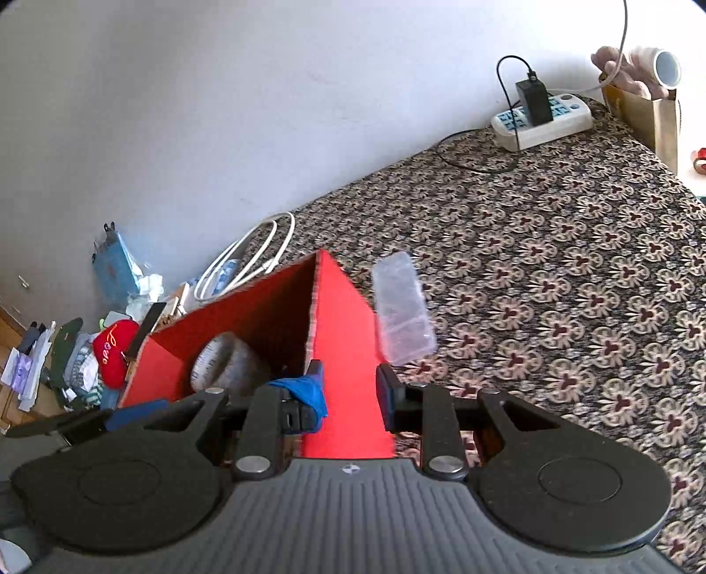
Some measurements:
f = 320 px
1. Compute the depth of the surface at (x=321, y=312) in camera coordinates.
around 23.6 cm
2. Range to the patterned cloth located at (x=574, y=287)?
around 26.0 cm
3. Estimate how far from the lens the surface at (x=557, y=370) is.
around 22.6 cm
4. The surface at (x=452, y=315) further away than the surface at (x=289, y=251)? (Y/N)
N
